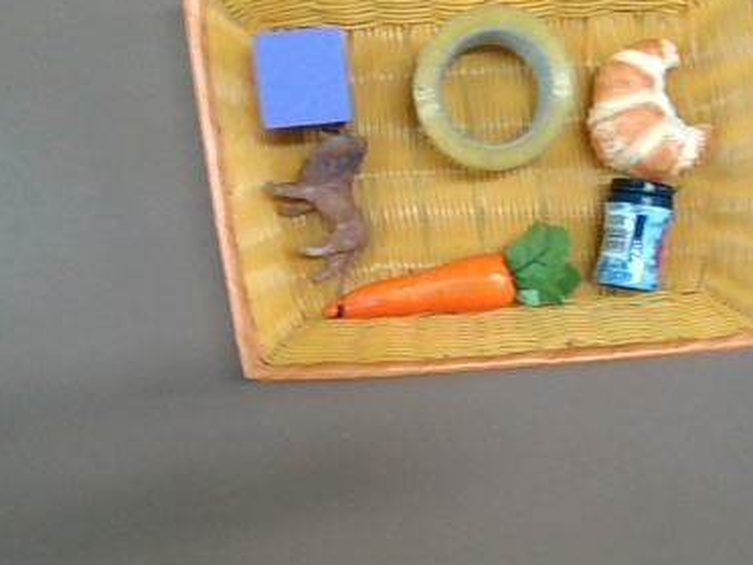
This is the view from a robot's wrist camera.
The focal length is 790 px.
### If this photo were flipped upside down, would the tape appear above the carrot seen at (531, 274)? Format: JSON
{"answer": "no"}

### If the block seen at (302, 75) were knocked directly away from the tape, would it slide toward the right or left edge of the picture? Format: JSON
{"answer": "left"}

### Pick the item nearer the photo's left edge: the tape or the block seen at (302, 75)? Format: JSON
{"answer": "the block"}

### Suppose another picture is butted against this photo's right edge. Is the croissant nearer that shared border than the opposite edge? Format: JSON
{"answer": "yes"}

### Which border of the image, left or right, is farther from the croissant? Format: JSON
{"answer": "left"}

